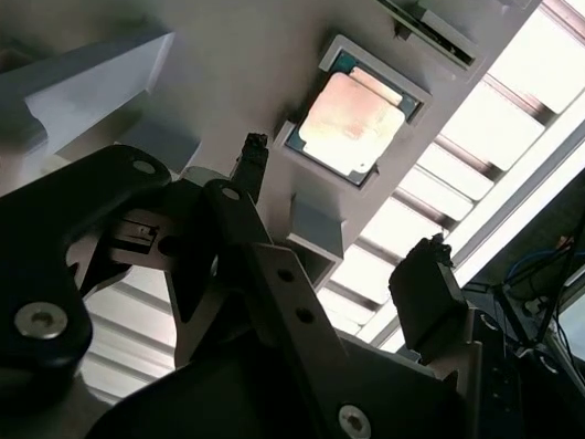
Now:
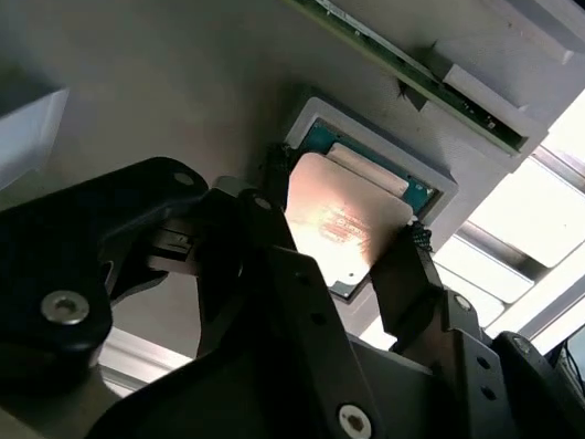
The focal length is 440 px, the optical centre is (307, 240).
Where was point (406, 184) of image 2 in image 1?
[401, 97]
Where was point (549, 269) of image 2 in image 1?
[504, 172]
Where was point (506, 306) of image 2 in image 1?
[474, 204]
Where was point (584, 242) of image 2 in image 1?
[528, 151]
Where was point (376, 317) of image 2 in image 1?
[379, 210]
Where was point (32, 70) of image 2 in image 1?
[153, 18]
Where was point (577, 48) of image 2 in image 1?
[507, 1]
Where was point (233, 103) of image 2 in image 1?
[285, 41]
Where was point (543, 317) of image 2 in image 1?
[502, 213]
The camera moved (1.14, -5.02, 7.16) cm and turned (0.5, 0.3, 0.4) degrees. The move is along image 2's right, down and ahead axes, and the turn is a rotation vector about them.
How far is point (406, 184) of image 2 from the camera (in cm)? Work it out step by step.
In image 1: (401, 97)
Lens distortion: small
Corrected for the turn = (401, 97) rotated by (-0.5, -0.3, -0.4) degrees = (397, 101)
Parallax in y = 101 − 184 = -83 px
Pixels from centre = 101 − 240 = -139 px
Depth = (focal length × move down − pixels from centre × move ahead) ÷ parallax = (440 × (-5.02) − (-139) × 7.16) ÷ (-83) = (-2208.8 − (-995.24)) ÷ (-83) = -1213.56 ÷ (-83) = 14.6 cm
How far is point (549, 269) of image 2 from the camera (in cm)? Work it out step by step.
In image 1: (504, 172)
Lens distortion: small
Corrected for the turn = (504, 172) rotated by (-0.5, -0.3, -0.4) degrees = (501, 175)
Parallax in y = 175 − 269 = -94 px
Pixels from centre = 175 − 240 = -65 px
Depth = (focal length × move down − pixels from centre × move ahead) ÷ parallax = (440 × (-5.02) − (-65) × 7.16) ÷ (-94) = (-2208.8 − (-465.4)) ÷ (-94) = -1743.4 ÷ (-94) = 18.5 cm
